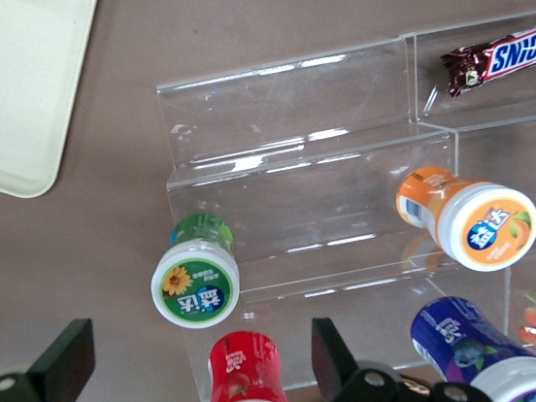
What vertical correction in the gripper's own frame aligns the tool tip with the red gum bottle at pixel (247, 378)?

down: 6.3 centimetres

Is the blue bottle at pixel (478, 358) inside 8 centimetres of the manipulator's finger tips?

no

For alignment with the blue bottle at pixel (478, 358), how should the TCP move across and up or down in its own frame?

right: 14.7 centimetres and down: 4.4 centimetres

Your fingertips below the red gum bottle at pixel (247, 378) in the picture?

no

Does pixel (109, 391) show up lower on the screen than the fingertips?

yes

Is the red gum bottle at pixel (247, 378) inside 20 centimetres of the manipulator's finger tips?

yes

